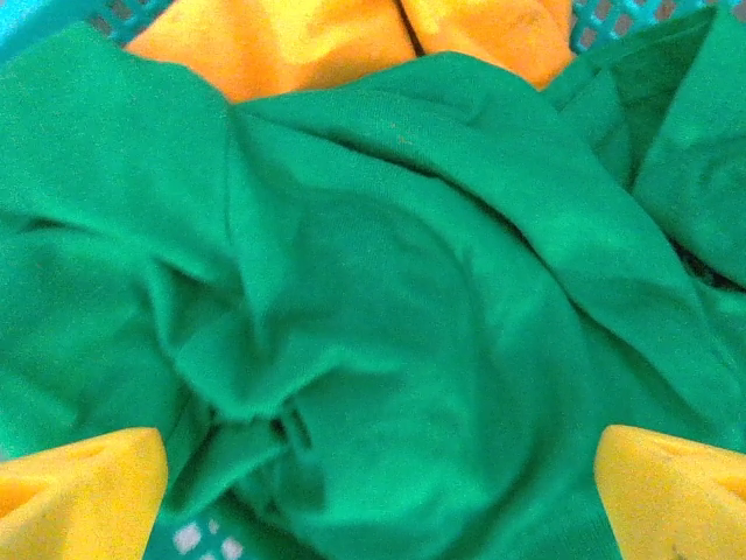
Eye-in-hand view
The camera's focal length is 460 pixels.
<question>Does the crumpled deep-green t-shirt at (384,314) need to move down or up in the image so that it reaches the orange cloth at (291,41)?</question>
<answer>up</answer>
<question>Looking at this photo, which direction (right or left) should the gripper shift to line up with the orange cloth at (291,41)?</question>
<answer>left</answer>
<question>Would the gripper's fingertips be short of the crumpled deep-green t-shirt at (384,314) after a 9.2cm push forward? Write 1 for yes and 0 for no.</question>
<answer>0</answer>
